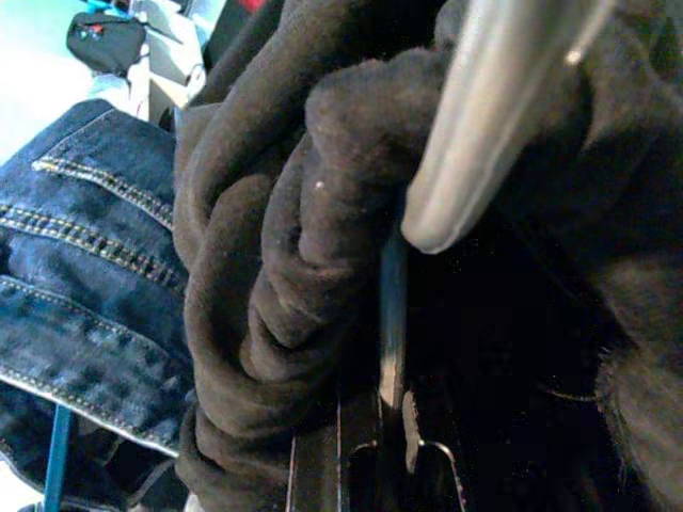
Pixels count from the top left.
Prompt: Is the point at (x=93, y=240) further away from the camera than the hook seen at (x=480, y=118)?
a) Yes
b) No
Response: a)

